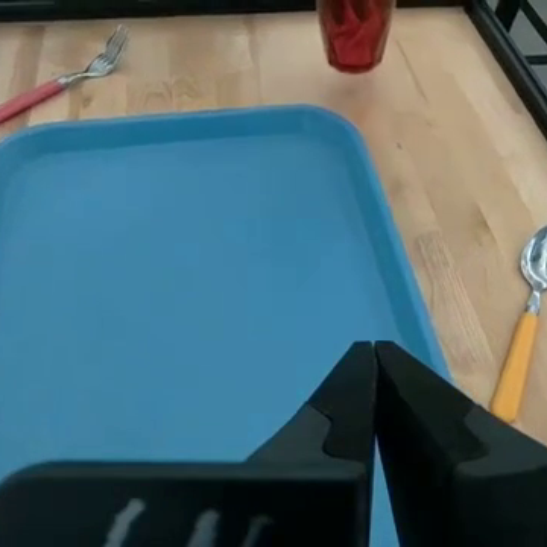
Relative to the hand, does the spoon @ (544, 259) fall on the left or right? right
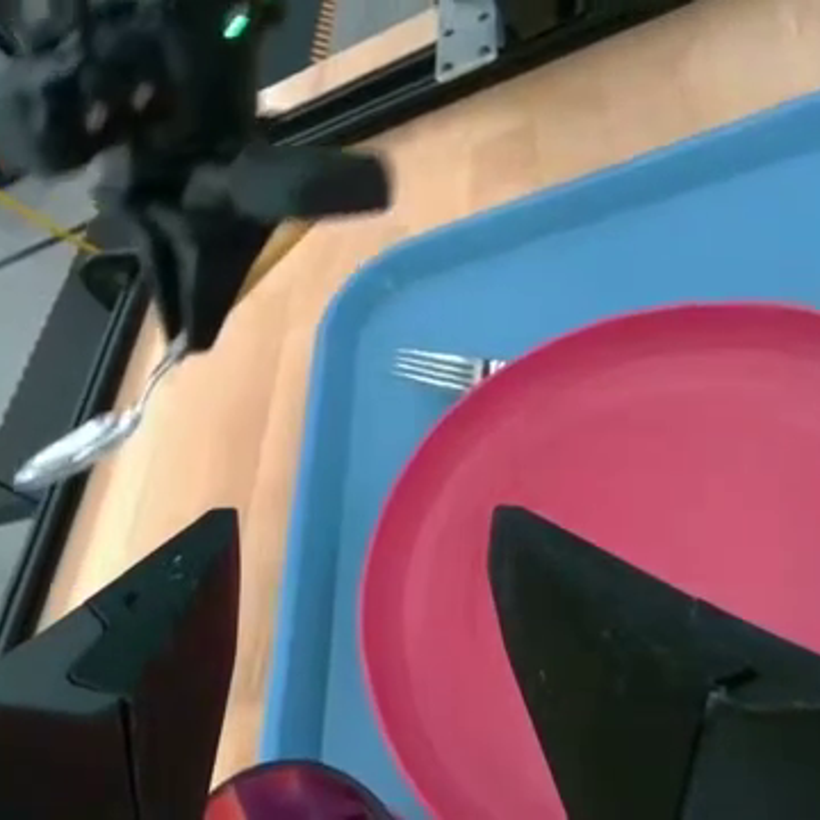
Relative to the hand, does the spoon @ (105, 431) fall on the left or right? left
